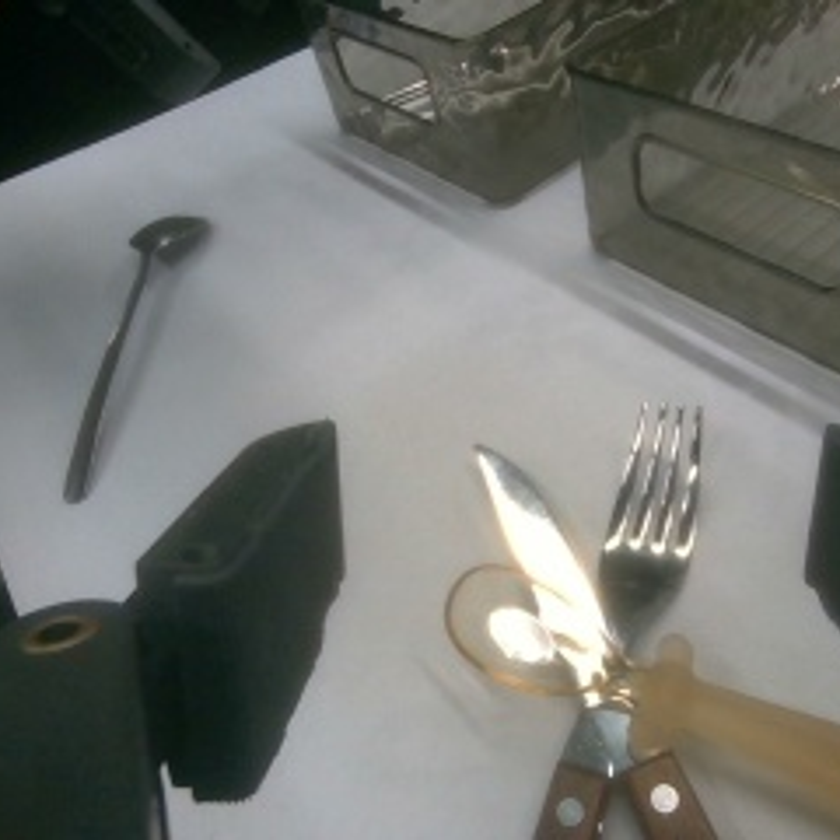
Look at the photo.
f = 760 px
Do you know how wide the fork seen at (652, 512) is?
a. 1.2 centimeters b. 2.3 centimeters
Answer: b
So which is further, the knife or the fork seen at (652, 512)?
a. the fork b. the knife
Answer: a
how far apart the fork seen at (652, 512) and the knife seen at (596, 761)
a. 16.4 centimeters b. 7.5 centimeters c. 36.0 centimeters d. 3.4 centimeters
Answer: b
